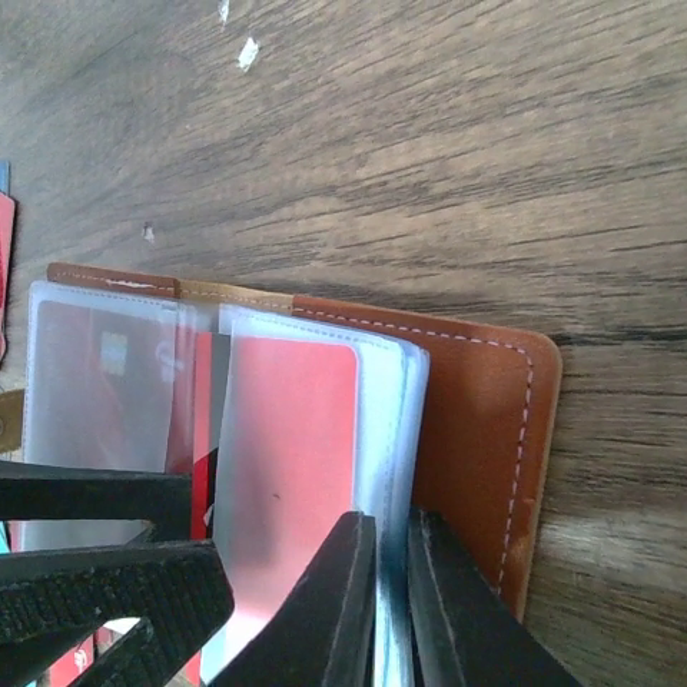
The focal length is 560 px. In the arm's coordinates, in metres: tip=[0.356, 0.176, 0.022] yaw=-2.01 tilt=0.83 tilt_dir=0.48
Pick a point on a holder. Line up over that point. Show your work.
Holder: pixel (477, 415)
Where the gripper would land: (390, 544)
Gap right in the image ≈ 0.014 m
Gap up in the image ≈ 0.023 m
Image right, in the arm's axes = (cos(yaw), sin(yaw)) = (cos(-2.01), sin(-2.01)) = (-0.425, -0.905)
Image up, in the arm's axes = (-sin(yaw), cos(yaw)) = (0.905, -0.425)
Move = gap right × image right + gap up × image up = 0.014 × (-0.425, -0.905) + 0.023 × (0.905, -0.425) = (0.015, -0.022) m
Goal = tip + move = (0.356, 0.176) + (0.015, -0.022) = (0.371, 0.154) m
Length of the move = √(0.015² + (-0.022)²) = 0.027 m
Lined up before moving (within 0.02 m)? 0.027 ≥ 0.02, so no
